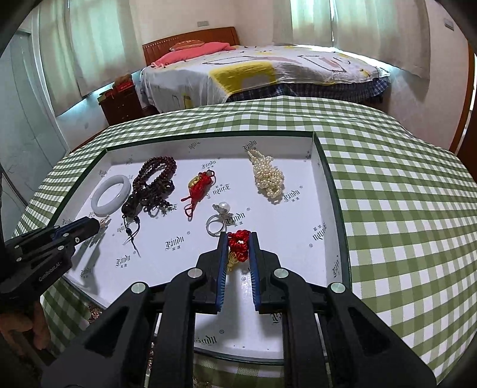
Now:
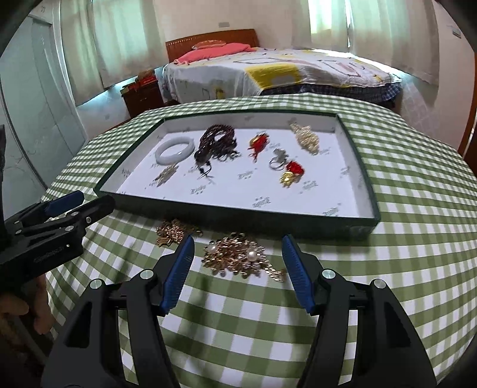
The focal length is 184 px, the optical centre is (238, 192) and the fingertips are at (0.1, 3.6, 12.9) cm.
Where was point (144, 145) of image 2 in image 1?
[85, 186]
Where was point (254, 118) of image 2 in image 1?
[202, 145]
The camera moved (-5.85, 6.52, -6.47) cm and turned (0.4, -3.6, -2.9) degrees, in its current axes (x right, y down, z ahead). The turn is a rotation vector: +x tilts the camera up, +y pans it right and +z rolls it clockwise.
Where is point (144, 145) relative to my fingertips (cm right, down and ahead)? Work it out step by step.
In image 1: (85, 186)
Lens distortion: too large to triangulate
Estimated depth ≈ 29.3 cm
Right of the camera ≈ -17.0 cm
Down from the camera ≈ -8.4 cm
Offset = (right, down, depth) - fingertips = (-17.0, -8.4, 29.3) - (0.1, 3.6, 12.9) = (-17.1, -12.0, 16.4) cm
Would the fingertips close on that exact spot? no
